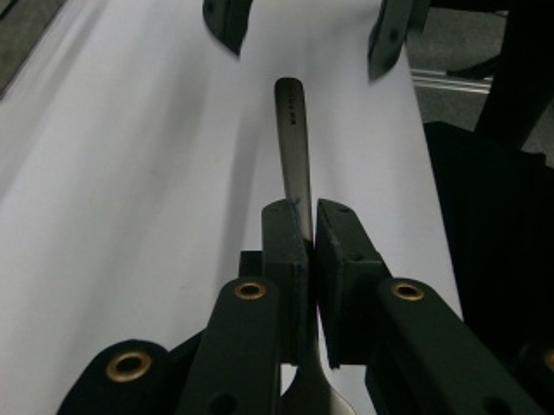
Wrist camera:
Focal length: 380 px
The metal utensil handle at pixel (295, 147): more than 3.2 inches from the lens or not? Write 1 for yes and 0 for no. 1
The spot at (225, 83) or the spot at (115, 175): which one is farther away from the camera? The spot at (225, 83).
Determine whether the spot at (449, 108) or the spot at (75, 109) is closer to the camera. That's the spot at (75, 109).
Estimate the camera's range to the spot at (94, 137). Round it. Approximately 9 inches.
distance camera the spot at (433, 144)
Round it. About 13 inches from the camera.
